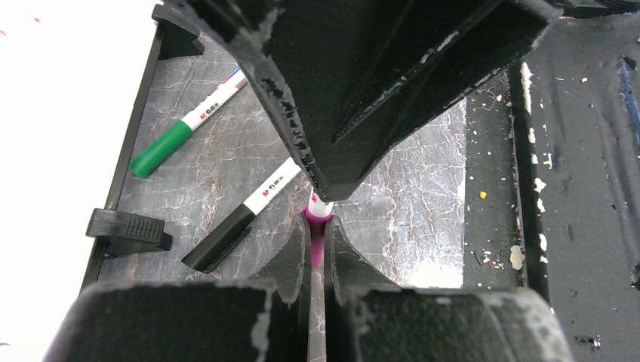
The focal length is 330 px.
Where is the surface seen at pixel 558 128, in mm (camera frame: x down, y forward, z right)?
(-33, 195, 141)

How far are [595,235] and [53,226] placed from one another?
26.0cm

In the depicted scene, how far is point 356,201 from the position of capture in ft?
0.596

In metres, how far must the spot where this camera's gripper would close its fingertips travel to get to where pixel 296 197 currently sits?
0.040

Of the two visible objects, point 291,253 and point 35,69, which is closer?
point 291,253

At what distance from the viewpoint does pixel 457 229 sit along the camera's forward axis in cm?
17.1

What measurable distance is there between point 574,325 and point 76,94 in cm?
27.1

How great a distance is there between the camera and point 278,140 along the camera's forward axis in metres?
0.204

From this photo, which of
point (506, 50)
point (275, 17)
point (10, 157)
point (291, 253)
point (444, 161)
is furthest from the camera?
point (444, 161)

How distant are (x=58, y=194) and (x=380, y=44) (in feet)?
0.536

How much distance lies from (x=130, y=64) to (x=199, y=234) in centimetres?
11.4

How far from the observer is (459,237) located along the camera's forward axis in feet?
0.556

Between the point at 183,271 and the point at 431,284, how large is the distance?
12.6cm

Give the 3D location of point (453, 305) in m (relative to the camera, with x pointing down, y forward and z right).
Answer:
(0.012, 0.033, 0.013)

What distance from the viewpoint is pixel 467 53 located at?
0.076 meters

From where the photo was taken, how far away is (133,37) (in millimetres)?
206

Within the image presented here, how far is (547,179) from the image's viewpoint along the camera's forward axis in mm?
181

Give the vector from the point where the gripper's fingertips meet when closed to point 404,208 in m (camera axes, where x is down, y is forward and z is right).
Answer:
(-0.004, 0.029, 0.045)

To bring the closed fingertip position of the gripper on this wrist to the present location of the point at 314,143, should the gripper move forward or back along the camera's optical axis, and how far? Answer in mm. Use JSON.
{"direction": "back", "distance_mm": 68}

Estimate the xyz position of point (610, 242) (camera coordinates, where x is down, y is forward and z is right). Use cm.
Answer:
(3.0, 16.3, 14.3)

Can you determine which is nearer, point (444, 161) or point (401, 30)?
point (401, 30)

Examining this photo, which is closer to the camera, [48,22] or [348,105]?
[348,105]

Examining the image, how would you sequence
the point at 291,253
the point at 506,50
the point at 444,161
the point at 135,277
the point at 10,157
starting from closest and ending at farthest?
1. the point at 506,50
2. the point at 291,253
3. the point at 10,157
4. the point at 135,277
5. the point at 444,161

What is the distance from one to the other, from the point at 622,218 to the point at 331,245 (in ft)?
0.538

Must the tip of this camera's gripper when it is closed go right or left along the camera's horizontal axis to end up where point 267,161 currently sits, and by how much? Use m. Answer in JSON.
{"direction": "left", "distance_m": 0.033}

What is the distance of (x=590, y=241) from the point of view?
164mm

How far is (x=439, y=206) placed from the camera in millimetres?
178
